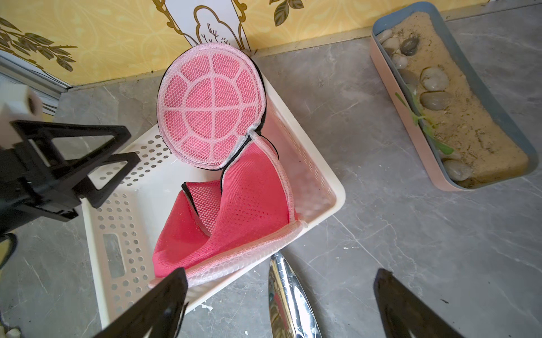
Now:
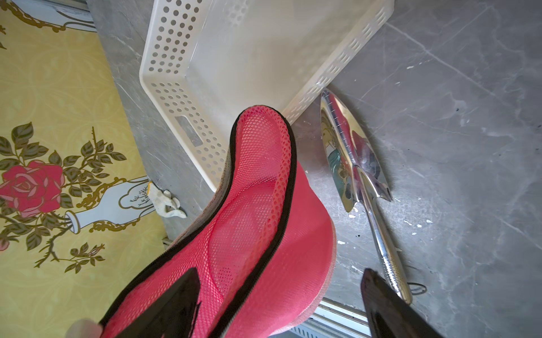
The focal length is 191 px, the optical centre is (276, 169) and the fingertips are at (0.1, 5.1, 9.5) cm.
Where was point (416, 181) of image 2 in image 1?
out of view
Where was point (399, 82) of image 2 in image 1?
[338, 257]
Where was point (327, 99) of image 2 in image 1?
[277, 259]
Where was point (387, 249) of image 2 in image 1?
out of view
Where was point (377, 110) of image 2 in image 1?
[321, 277]
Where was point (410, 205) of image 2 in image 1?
out of view
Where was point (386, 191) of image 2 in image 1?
out of view
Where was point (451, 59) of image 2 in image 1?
[372, 251]
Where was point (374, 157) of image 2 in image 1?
[319, 329]
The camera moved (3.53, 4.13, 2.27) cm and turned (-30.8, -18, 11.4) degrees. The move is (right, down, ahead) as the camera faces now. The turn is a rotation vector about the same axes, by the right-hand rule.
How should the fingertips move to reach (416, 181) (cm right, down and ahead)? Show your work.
Match in image 1: out of view, so can't triangulate
Depth by eye ≈ 24.2 cm
Right of the camera ≈ 17.7 cm
Down from the camera ≈ 1.3 cm
Offset = (right, down, depth) − fingertips = (17.7, 1.3, 24.2) − (0.1, 5.1, 9.5) = (17.6, -3.8, 14.7) cm
Between the fingers? no
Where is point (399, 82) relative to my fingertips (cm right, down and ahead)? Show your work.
Match in image 1: (338, 257)
Lens distortion: small, but non-square pixels can throw off triangulation
Depth by eye ≈ 22.4 cm
Right of the camera ≈ 14.4 cm
Down from the camera ≈ -9.7 cm
Offset = (right, down, depth) − fingertips = (14.4, -9.7, 22.4) − (0.1, 5.1, 9.5) = (14.3, -14.8, 12.9) cm
Between the fingers? no
